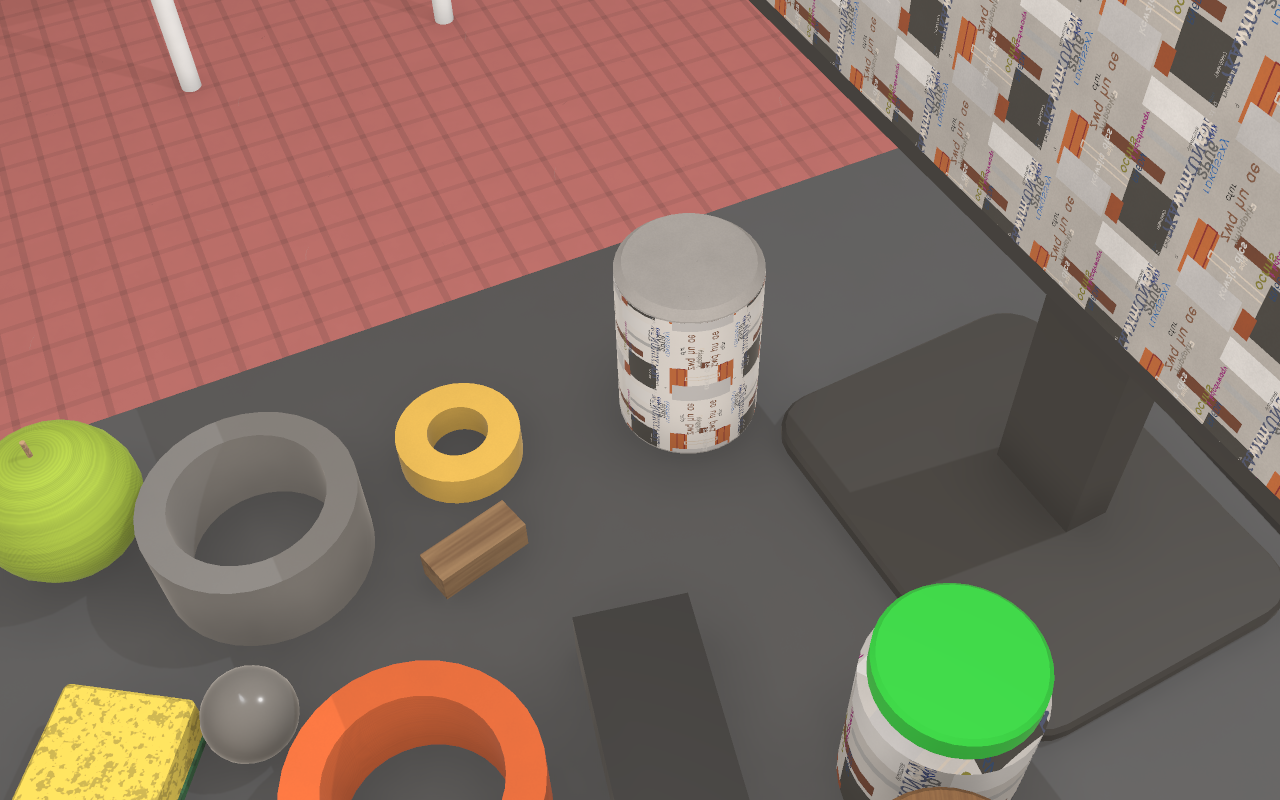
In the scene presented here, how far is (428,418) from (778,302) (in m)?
0.215

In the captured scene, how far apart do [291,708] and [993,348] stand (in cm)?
41.2

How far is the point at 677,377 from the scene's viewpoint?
65.7 centimetres

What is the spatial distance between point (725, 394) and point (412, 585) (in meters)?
0.182

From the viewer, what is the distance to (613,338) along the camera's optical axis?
2.501ft

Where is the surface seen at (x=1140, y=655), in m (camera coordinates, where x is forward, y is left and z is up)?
(0.618, -0.231, -0.118)

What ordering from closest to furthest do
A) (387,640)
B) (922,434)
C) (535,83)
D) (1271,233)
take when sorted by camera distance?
(1271,233) < (387,640) < (922,434) < (535,83)

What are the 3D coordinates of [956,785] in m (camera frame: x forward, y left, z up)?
(0.507, -0.120, -0.146)

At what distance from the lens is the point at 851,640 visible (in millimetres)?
637

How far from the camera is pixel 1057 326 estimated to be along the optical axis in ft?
1.974

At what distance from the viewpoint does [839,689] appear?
621mm

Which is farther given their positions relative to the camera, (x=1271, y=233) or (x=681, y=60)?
(x=681, y=60)

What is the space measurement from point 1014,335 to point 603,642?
0.301m

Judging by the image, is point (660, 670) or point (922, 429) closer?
point (660, 670)

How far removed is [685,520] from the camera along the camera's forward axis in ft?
2.240

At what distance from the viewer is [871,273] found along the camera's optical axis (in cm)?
79.0

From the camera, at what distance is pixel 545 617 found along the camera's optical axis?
649 mm
